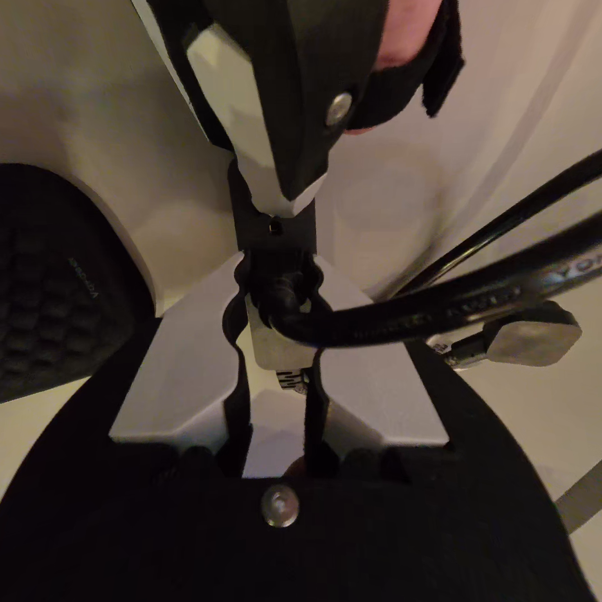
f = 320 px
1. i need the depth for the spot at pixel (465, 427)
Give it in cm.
7.0
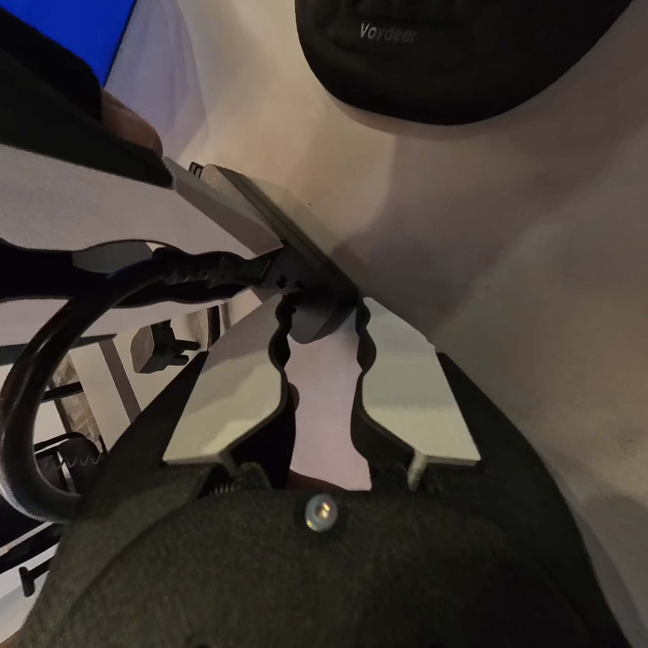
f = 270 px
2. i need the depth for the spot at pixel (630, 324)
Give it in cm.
9.3
